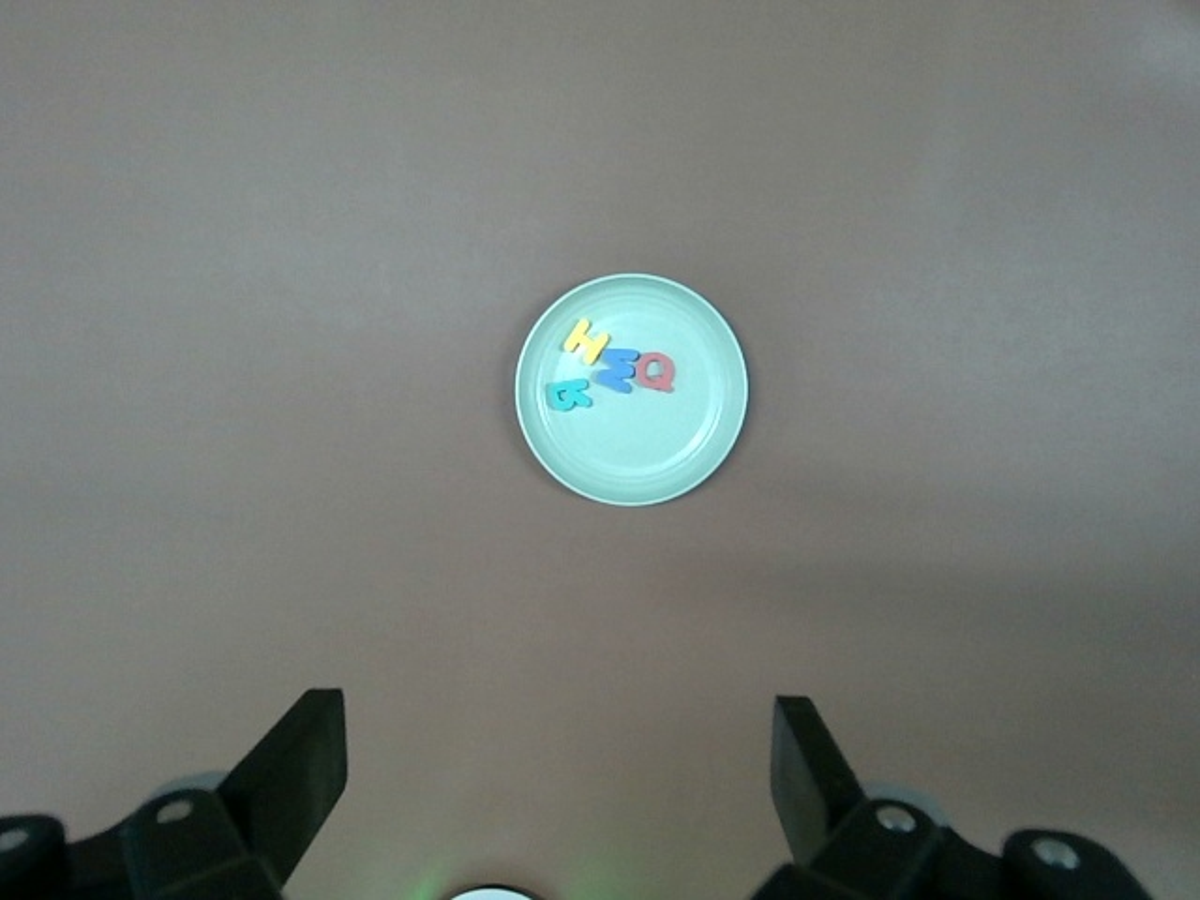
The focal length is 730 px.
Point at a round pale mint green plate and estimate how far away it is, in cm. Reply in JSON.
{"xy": [634, 449], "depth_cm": 65.3}
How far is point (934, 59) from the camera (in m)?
0.611
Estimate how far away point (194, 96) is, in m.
0.622
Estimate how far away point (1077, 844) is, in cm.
9.8
